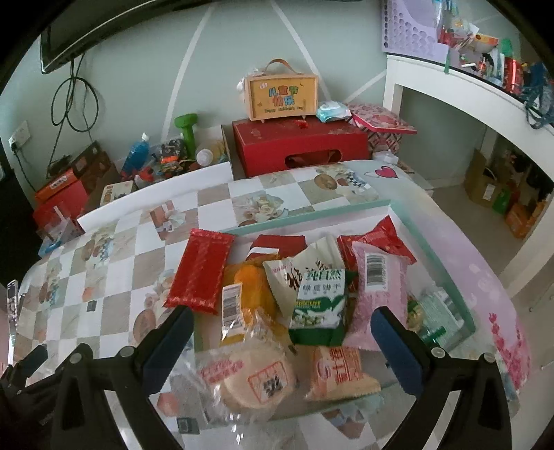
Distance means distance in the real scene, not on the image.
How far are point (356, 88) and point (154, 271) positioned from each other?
2.723ft

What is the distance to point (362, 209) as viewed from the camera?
297 millimetres

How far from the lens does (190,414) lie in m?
0.153

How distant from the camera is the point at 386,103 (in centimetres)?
57.9

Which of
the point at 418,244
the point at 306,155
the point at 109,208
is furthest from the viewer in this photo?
the point at 306,155

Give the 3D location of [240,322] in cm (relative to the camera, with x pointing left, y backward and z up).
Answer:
(3.5, -17.7, -6.9)

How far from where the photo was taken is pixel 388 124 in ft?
1.617

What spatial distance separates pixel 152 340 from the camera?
0.225 feet

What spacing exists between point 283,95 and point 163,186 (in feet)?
1.320

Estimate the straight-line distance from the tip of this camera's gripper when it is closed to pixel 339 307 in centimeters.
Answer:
5.6

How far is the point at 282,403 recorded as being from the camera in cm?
16.3

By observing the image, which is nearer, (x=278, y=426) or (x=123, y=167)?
(x=278, y=426)

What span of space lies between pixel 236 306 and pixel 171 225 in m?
0.222

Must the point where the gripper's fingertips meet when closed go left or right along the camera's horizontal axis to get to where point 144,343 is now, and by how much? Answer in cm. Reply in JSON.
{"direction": "left", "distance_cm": 5.5}

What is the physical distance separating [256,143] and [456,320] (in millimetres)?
481

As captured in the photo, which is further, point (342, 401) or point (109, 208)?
point (109, 208)

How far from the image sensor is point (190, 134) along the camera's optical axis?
538mm

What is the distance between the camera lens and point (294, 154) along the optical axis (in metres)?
0.472

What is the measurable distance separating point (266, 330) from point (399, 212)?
9.93 inches

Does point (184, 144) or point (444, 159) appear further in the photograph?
point (444, 159)

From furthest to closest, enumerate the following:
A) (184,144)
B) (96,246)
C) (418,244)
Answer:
(184,144)
(96,246)
(418,244)

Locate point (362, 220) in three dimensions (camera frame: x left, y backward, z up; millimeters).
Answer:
(-123, -303, 36)

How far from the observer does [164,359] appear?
0.224 ft

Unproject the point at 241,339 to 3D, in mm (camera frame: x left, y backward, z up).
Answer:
(35, -178, -86)

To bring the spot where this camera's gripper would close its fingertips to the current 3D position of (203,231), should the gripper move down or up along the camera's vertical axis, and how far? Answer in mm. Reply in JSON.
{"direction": "up", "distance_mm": 54}

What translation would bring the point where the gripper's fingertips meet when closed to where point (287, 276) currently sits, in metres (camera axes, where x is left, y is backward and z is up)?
(-0.006, -0.084, 0.004)

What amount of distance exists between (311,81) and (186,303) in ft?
2.024
